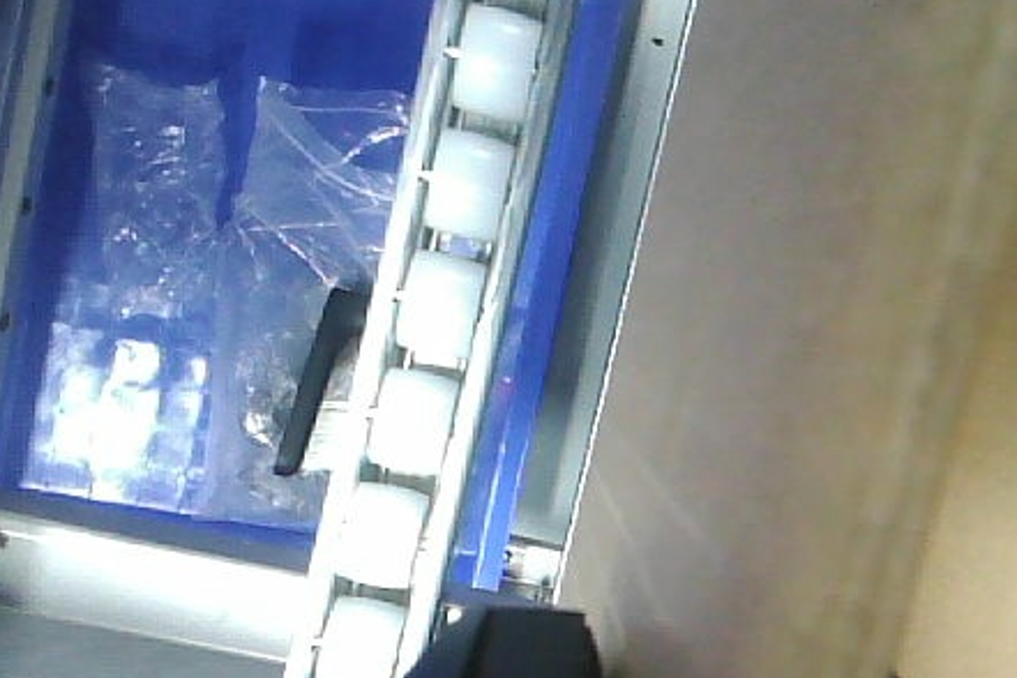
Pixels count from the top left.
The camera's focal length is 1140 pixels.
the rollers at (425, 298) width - 0.9 inches
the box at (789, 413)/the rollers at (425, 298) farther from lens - the rollers
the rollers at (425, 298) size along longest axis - 1.3 inches
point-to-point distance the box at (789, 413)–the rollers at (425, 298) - 11.2 inches
